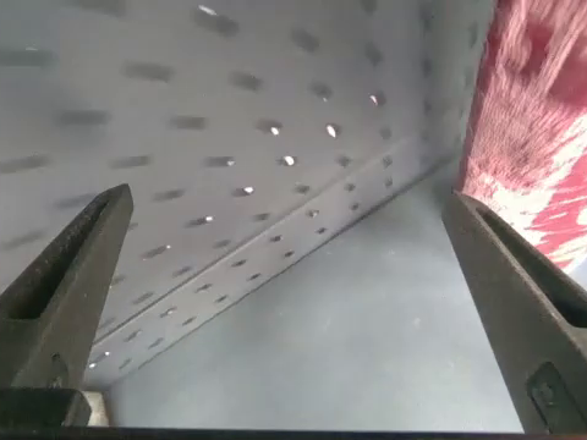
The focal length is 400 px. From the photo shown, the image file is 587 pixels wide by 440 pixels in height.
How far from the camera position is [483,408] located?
201 mm

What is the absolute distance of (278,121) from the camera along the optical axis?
0.17 metres

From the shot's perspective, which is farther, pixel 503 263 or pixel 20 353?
pixel 503 263

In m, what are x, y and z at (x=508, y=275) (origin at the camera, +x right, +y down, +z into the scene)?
(0.051, 0.013, 0.101)

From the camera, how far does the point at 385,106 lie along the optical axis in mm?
191

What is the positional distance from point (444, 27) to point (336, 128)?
2.30 inches

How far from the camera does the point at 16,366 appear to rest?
6.5 centimetres

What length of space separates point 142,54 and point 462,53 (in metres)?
0.14

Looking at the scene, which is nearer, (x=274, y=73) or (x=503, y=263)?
(x=503, y=263)

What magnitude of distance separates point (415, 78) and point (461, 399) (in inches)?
6.17

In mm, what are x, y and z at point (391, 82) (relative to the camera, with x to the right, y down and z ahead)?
(43, -60, 181)

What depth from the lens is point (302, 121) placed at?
0.564ft

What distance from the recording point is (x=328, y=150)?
0.20 meters

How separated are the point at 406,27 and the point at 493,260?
0.10 meters

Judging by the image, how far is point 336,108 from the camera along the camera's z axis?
17.6 cm

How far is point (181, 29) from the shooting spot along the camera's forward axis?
0.12 m

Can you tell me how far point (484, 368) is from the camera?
210 millimetres

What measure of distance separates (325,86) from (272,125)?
0.03 m

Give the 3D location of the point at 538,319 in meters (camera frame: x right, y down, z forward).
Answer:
(0.052, 0.021, 0.090)

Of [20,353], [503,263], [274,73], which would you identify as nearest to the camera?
[20,353]

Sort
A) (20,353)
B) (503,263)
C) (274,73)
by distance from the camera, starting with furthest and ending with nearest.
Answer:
1. (274,73)
2. (503,263)
3. (20,353)

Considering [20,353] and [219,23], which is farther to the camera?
[219,23]

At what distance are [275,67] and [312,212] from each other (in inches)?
3.98
